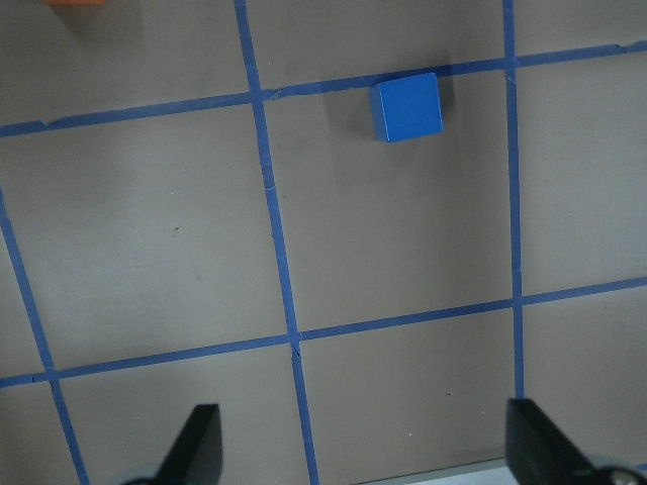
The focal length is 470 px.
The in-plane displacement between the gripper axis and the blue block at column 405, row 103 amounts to 5.3 centimeters right and 15.1 centimeters up.
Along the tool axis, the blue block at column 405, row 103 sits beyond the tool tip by 25.2 centimeters.
